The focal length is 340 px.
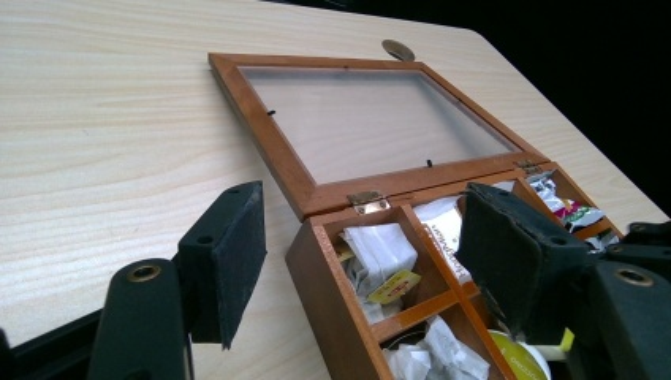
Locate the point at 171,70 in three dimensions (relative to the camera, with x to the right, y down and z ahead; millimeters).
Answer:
(-137, -100, 286)

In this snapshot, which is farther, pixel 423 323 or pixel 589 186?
pixel 589 186

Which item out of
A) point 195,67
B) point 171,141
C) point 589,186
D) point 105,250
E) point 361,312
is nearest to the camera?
point 361,312

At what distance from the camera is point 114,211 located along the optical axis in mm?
199

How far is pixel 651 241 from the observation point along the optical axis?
20.8cm

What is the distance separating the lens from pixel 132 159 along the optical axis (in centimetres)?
22.4

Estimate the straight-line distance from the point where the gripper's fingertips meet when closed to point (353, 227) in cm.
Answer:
8.5

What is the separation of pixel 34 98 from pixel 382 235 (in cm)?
24.2

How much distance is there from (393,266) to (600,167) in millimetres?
437

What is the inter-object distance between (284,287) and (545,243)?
16.6 cm

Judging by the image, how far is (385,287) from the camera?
0.614 feet

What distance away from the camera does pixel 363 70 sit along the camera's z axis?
1.208 feet

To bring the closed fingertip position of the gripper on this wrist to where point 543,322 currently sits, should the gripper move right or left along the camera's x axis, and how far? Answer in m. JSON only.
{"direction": "right", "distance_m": 0.034}

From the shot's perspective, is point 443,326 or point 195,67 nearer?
point 443,326

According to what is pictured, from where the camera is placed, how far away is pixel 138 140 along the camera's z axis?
9.21 inches

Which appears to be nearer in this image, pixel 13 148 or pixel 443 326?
pixel 443 326

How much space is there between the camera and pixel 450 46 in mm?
530

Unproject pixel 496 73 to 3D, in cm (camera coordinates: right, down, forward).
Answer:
(24.9, -18.1, 53.0)

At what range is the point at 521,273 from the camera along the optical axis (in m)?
0.073

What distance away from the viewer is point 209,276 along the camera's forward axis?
0.067m

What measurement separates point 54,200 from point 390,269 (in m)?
0.191

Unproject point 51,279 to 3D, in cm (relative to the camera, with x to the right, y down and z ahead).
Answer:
(-14.1, 4.4, 16.9)

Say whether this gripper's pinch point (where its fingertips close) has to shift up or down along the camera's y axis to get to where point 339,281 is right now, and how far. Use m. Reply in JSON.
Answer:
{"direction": "down", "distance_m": 0.036}

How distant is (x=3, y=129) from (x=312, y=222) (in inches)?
7.71

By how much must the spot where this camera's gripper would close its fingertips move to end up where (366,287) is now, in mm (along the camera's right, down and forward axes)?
(7, 44, 69)

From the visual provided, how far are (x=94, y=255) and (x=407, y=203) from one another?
0.586 ft

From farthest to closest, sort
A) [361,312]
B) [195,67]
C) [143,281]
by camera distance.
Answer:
[195,67] > [361,312] > [143,281]
